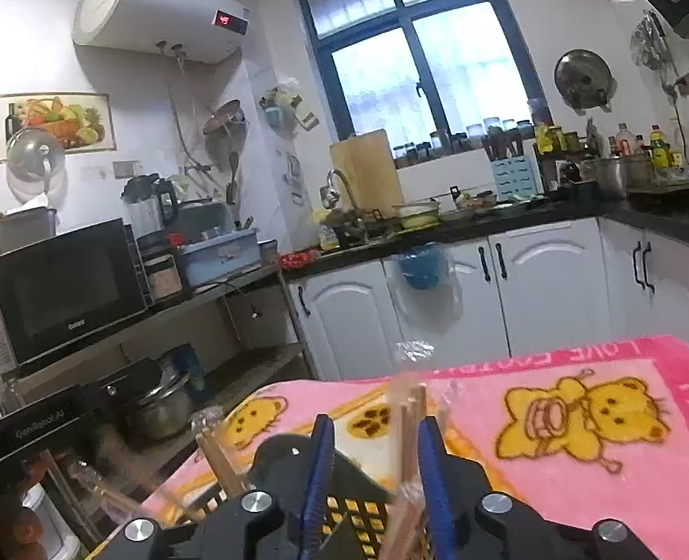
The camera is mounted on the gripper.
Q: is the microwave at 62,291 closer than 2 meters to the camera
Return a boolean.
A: True
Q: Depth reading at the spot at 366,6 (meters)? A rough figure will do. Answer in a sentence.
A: From the viewpoint of this photo, the spot at 366,6 is 1.9 meters away.
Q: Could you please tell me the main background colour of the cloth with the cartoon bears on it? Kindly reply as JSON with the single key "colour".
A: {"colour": "pink"}
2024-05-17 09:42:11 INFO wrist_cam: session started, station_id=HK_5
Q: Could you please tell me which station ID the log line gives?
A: The station ID in the log line is HK_5.
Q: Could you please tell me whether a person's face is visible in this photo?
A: No, there isn't one.
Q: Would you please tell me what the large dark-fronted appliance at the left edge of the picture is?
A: It is a microwave oven.
